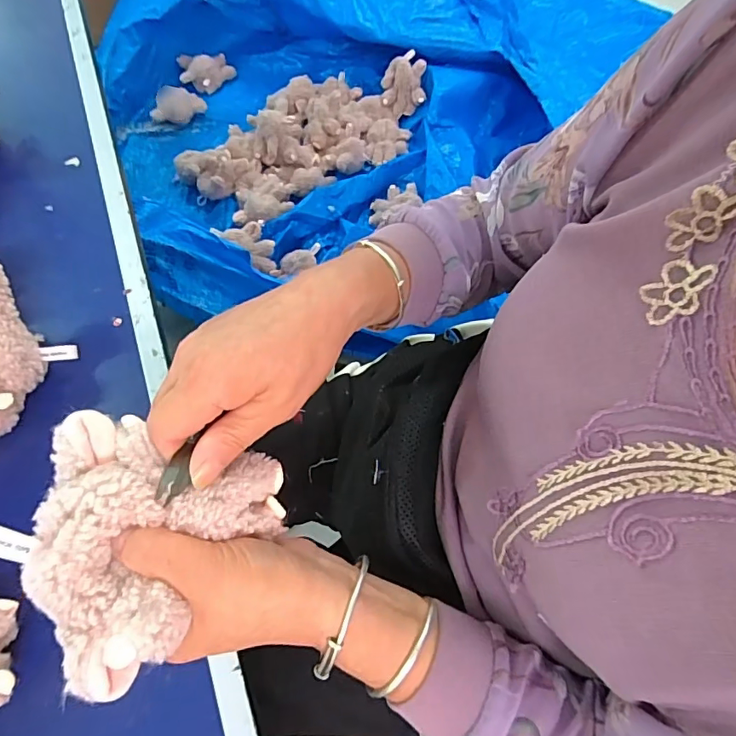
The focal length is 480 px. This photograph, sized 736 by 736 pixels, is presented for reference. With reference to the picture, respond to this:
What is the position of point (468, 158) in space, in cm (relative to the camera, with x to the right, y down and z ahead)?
(24.5, -50.7, 116.3)

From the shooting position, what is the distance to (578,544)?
0.781 feet

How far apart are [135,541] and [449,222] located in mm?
297

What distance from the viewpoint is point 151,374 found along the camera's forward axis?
0.401 m

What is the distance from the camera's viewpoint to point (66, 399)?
39.2cm

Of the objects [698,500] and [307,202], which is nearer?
[698,500]

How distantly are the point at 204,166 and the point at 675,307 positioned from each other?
1.120 metres

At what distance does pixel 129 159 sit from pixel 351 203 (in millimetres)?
566

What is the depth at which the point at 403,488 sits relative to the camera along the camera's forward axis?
36.4cm

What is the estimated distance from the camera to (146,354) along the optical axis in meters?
0.406

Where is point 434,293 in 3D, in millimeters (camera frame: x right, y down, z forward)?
(51, -57, 369)

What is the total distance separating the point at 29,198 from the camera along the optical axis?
1.553 feet

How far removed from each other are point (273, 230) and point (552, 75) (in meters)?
0.669

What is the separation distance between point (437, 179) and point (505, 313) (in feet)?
2.871

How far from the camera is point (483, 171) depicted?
3.911ft

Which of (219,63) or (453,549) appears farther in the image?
(219,63)

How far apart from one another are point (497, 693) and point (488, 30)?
131.3 centimetres

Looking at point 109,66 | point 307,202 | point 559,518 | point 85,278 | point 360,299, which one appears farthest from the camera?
point 109,66

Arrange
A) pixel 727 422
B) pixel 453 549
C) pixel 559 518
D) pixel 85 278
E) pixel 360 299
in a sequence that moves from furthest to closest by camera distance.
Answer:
pixel 85 278 → pixel 453 549 → pixel 360 299 → pixel 559 518 → pixel 727 422

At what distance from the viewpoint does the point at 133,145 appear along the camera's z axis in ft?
3.913

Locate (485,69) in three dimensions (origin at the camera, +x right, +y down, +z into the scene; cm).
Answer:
(27.8, -70.9, 114.0)

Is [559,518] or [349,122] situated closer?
[559,518]

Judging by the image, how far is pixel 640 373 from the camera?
0.221 meters
